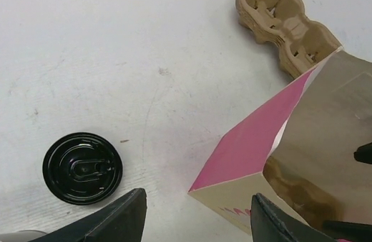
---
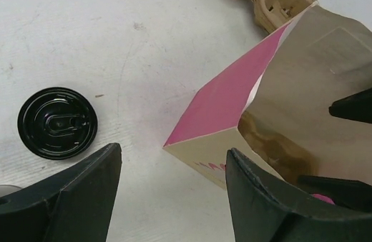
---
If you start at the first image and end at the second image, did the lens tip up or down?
down

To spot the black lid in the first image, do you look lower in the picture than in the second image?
yes

